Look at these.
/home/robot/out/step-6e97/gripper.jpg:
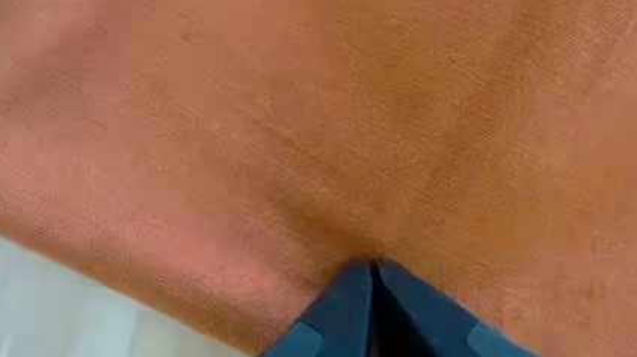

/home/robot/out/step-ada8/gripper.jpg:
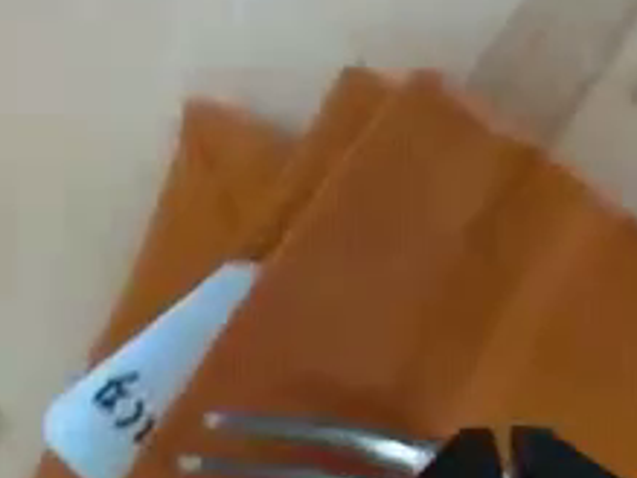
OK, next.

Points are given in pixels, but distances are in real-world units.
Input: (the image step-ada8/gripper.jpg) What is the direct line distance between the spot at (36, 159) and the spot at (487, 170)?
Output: ~0.061 m
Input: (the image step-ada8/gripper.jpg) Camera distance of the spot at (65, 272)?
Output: I'd estimate 0.134 m.
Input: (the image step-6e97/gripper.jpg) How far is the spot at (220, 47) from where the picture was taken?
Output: Around 0.106 m.
